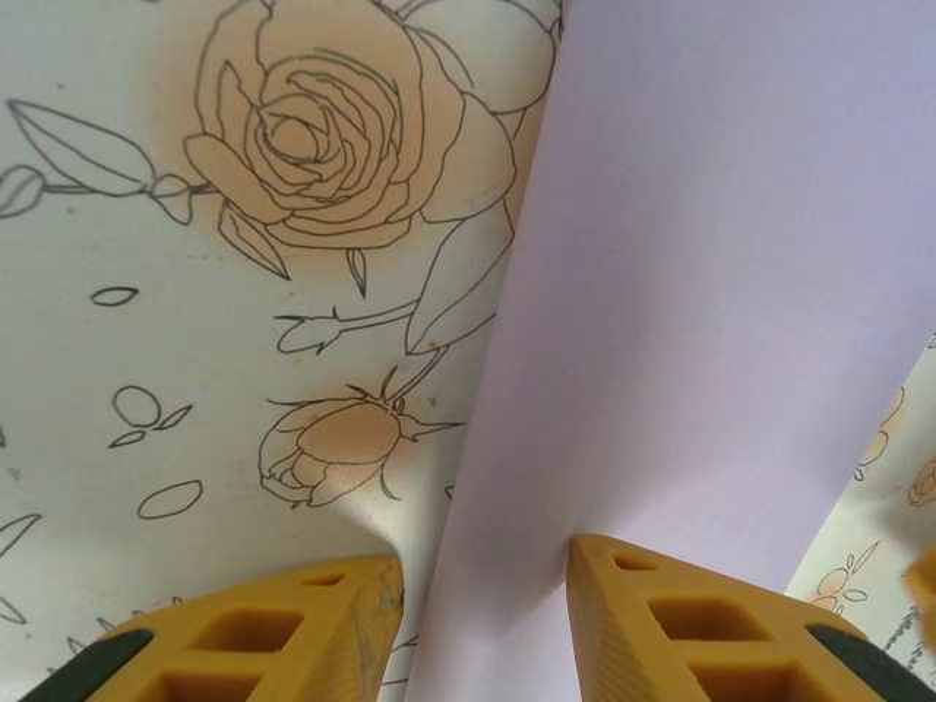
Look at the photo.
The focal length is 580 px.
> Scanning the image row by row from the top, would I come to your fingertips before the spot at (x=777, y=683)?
Yes.
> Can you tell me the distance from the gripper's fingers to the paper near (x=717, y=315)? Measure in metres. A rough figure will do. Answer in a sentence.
I estimate 0.05 m.
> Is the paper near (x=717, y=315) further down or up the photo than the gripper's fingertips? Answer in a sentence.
The paper near (x=717, y=315) is further up in the photo.
